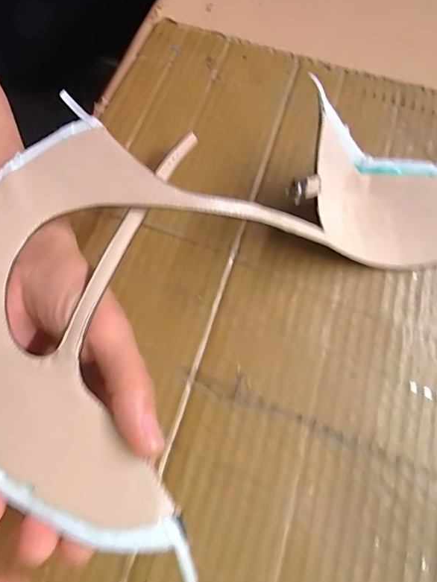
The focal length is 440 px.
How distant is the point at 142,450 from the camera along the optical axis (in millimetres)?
178

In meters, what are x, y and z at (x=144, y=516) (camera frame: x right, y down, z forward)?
(-0.030, 0.086, 0.176)

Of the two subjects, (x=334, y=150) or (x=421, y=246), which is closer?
(x=334, y=150)

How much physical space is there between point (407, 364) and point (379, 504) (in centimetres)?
8.0

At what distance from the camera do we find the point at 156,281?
0.29 metres

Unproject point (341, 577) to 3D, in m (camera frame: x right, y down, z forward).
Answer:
(0.059, 0.141, 0.242)

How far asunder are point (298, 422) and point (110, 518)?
0.408 feet

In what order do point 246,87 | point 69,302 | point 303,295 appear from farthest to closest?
1. point 246,87
2. point 303,295
3. point 69,302

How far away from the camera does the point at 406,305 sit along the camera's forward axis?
0.30 metres

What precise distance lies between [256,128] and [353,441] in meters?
0.23

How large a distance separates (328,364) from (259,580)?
0.12m

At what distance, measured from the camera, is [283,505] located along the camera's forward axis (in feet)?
0.82

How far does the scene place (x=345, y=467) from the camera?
25.8 cm

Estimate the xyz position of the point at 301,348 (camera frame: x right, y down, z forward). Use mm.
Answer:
(48, 33, 276)

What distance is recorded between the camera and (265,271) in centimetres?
29.4

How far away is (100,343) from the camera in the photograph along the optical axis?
0.19 meters

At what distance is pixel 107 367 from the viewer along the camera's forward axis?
187 millimetres

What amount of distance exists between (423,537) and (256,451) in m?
0.09

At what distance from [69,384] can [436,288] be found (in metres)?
0.24

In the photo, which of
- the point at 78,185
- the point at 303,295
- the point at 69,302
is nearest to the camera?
the point at 69,302

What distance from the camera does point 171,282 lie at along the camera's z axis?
0.29 metres

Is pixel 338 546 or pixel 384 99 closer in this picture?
pixel 338 546
